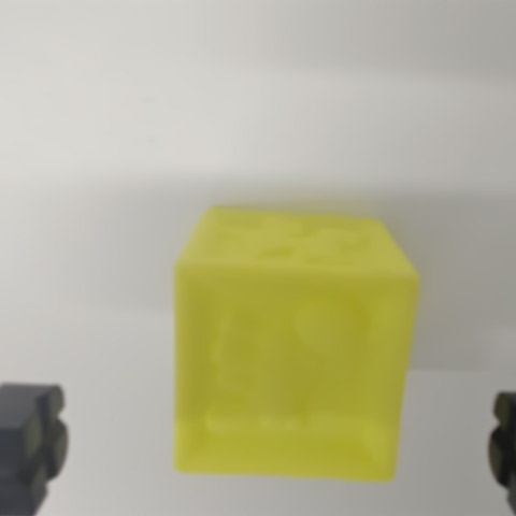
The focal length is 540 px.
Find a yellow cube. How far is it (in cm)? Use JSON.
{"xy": [295, 303], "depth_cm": 12.3}
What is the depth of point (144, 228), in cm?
17.0
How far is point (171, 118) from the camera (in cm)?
16.0
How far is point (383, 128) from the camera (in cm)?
16.0
